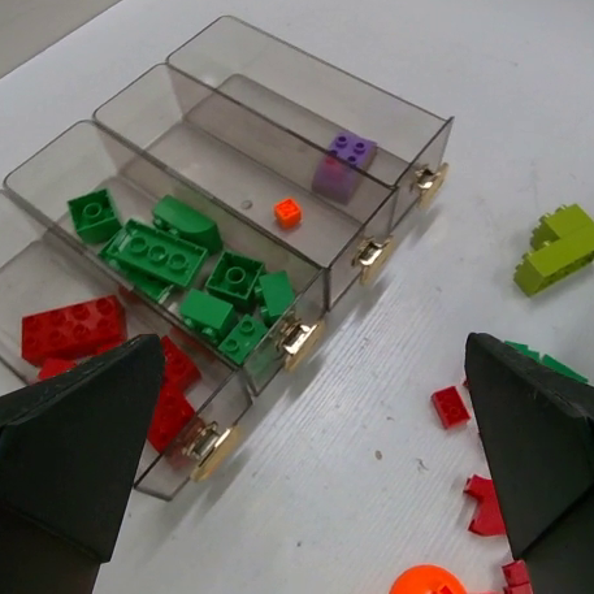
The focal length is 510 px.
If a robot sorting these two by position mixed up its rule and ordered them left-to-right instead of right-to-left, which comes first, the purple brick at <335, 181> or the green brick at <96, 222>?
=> The green brick.
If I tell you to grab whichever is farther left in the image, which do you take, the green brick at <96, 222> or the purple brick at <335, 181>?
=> The green brick.
